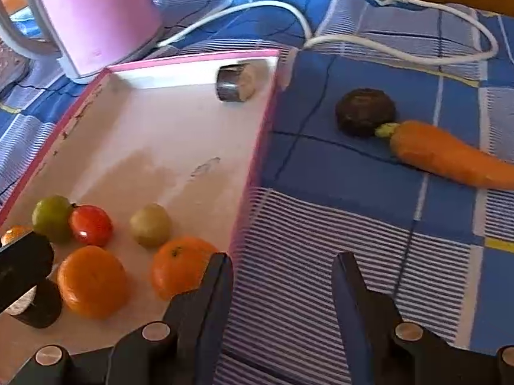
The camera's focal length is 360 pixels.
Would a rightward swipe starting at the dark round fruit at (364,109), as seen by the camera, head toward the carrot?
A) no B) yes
B) yes

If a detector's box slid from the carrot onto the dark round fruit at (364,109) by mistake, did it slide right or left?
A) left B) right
A) left

